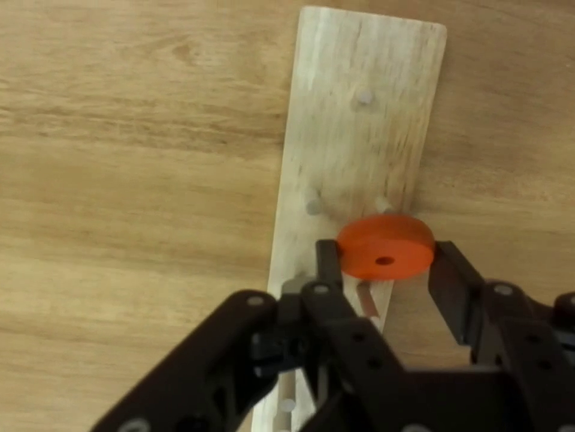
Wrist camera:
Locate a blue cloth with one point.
no blue cloth visible
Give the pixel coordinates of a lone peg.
(363, 96)
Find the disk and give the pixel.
(385, 237)
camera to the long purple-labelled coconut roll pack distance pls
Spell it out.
no long purple-labelled coconut roll pack in this image
